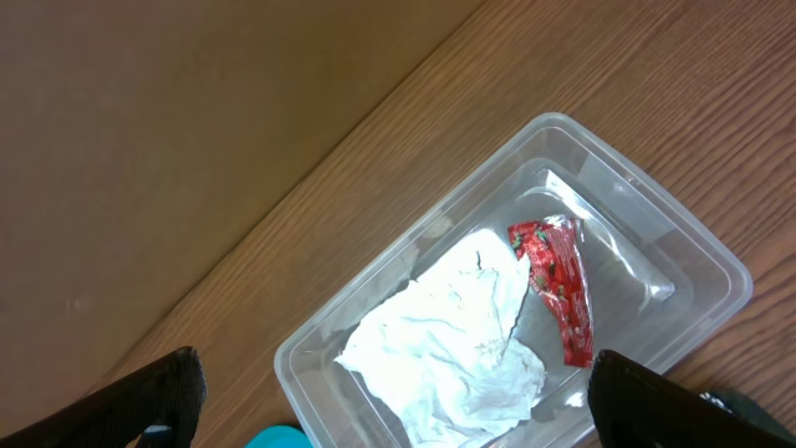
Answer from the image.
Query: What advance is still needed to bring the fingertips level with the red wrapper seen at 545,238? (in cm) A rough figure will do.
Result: 26
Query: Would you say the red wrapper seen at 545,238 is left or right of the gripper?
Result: right
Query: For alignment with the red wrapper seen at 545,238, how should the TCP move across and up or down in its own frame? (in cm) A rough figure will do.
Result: 14 to the right and 10 down
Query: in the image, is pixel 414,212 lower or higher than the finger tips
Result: higher
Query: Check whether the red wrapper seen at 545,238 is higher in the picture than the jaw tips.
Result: yes
